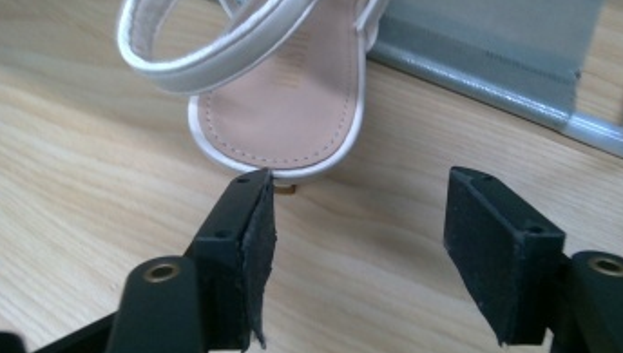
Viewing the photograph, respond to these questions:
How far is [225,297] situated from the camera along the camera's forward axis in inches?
2.88

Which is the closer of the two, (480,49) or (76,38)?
(480,49)

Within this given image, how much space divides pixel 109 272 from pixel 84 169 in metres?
0.05

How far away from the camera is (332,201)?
17.2 cm

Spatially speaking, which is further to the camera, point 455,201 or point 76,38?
point 76,38

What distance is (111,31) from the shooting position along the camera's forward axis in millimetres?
216

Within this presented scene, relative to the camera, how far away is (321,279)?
16.0 centimetres

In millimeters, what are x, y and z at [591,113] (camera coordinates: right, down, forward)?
(131, -30, 177)

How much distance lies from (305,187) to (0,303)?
5.24 inches

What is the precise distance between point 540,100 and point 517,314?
0.447 ft

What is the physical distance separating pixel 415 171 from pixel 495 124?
0.04 meters

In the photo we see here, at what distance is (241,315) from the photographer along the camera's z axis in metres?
0.07

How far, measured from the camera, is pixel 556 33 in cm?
19.4

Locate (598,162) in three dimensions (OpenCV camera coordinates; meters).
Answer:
(0.128, -0.006, 0.169)

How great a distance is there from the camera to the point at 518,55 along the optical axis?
190 millimetres

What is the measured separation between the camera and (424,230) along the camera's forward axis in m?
0.16

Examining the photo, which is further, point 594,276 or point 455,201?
point 455,201
